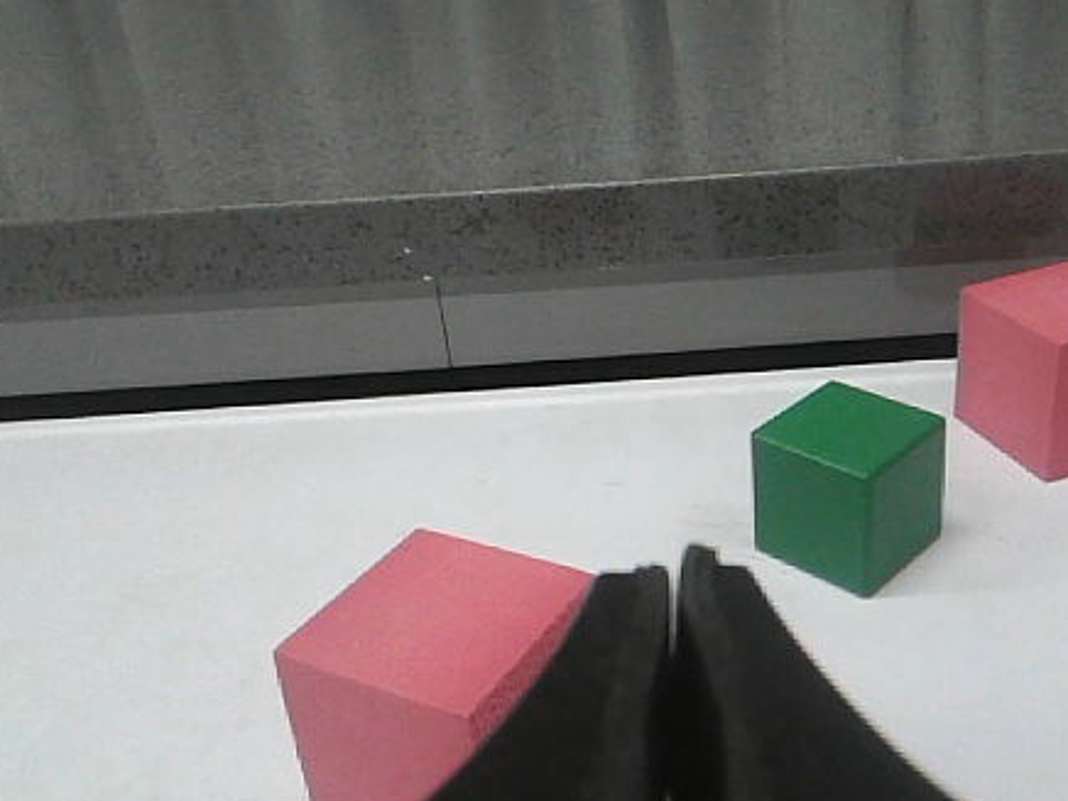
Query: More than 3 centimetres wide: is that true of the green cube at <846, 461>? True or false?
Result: True.
